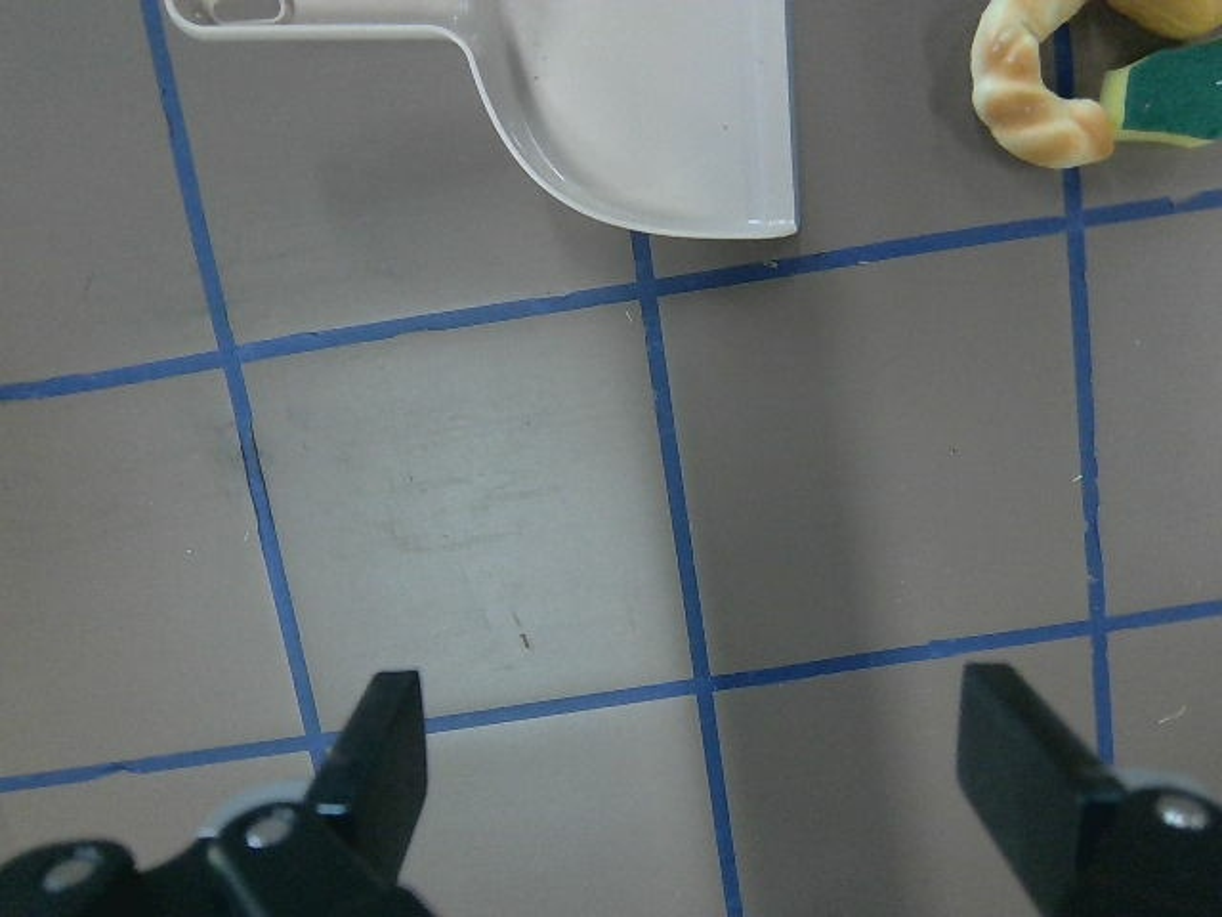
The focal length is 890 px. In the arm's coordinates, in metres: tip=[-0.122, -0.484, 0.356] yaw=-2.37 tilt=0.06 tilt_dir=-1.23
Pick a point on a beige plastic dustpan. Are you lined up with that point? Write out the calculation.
Beige plastic dustpan: at (642, 109)
Where the gripper would land: (647, 428)
Error right in the image ≈ -0.001 m
Error up in the image ≈ 0.171 m
Image right, in the arm's axes = (cos(yaw), sin(yaw)) = (cos(-2.37), sin(-2.37)) = (-0.717, -0.697)
Image up, in the arm's axes = (-sin(yaw), cos(yaw)) = (0.697, -0.717)
Move = error right · image right + error up · image up = -0.001 · (-0.717, -0.697) + 0.171 · (0.697, -0.717) = (0.120, -0.122) m
Goal = tip + move = (-0.122, -0.484) + (0.120, -0.122) = (-0.002, -0.606) m
Distance to move = √(0.120² + (-0.122)²) = 0.171 m
Lined up (within 0.02 m)? 0.171 ≥ 0.02, so no
